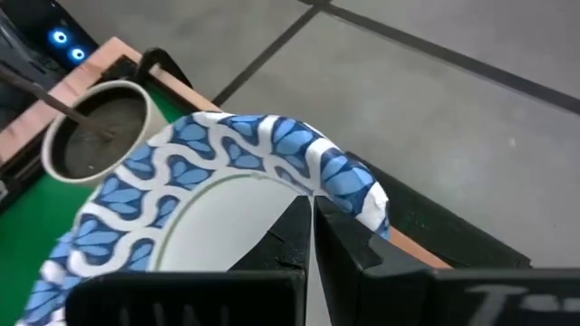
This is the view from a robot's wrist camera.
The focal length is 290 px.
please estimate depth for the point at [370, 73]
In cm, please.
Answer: 138.1 cm
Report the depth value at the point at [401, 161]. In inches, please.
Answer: 45.9 in
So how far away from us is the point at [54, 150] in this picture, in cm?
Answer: 33.7 cm
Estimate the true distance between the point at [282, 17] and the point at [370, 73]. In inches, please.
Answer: 27.3 in
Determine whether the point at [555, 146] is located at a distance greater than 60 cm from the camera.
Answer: yes
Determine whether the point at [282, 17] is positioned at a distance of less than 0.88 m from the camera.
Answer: no
